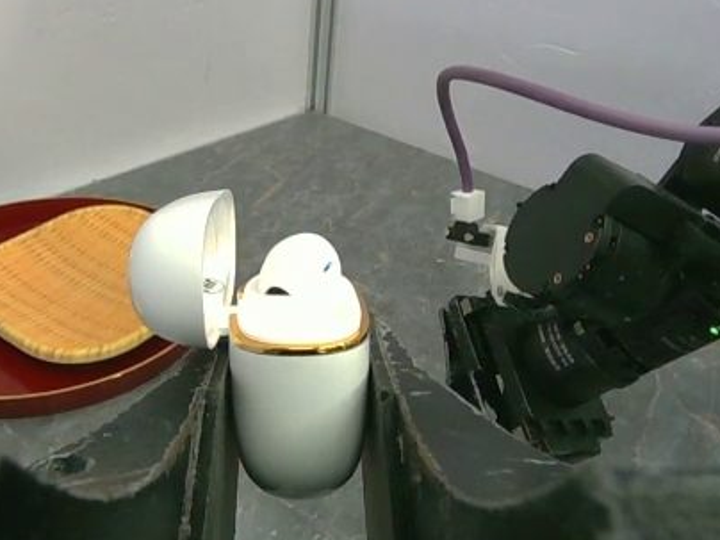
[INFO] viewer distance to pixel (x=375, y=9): 98.4 cm.
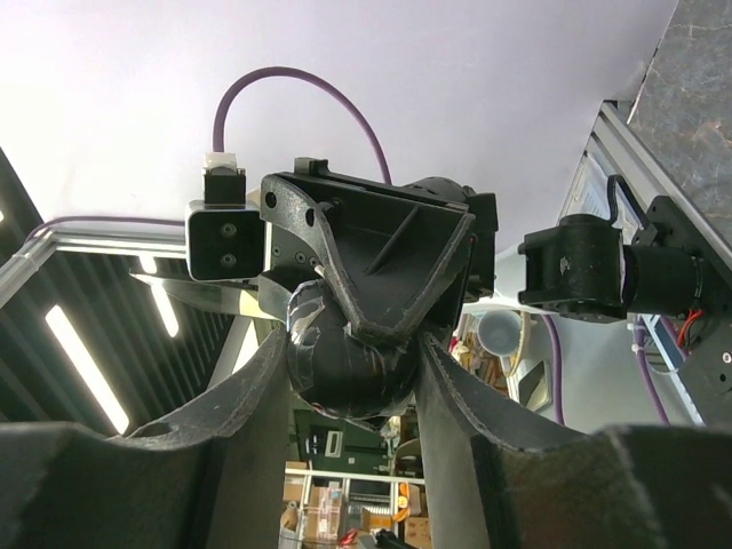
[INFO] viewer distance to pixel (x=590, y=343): 59.8 cm.
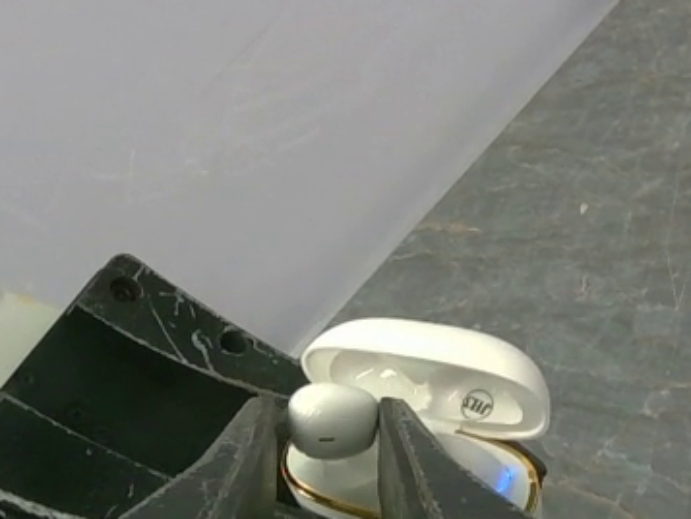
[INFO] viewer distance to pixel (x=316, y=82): 70.8 cm.
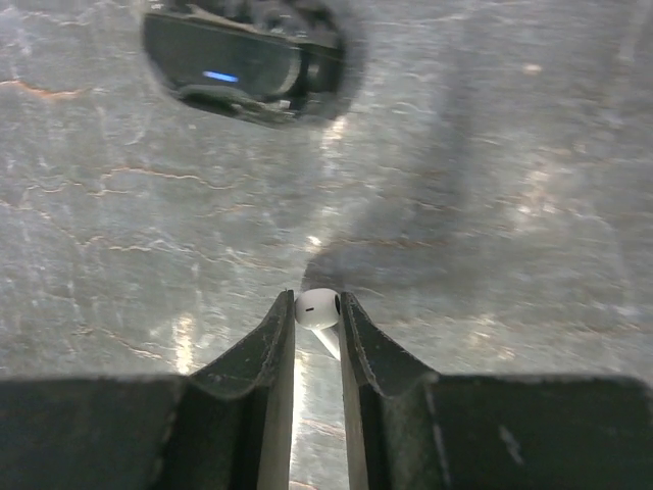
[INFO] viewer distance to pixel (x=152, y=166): 16.3 cm.
